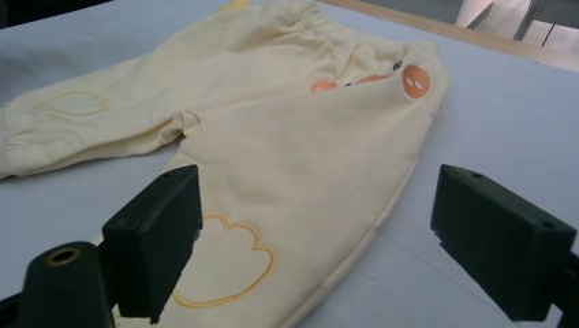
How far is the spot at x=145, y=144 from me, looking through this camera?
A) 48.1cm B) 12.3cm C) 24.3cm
C)

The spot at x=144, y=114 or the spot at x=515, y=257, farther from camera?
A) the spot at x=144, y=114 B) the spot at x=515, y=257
A)

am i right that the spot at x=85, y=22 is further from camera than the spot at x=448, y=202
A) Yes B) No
A)

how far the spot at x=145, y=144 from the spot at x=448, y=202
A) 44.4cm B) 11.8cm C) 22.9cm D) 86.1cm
C)

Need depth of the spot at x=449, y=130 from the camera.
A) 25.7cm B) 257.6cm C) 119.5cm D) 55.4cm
A)

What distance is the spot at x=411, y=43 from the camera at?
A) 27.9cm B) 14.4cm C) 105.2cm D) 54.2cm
A)

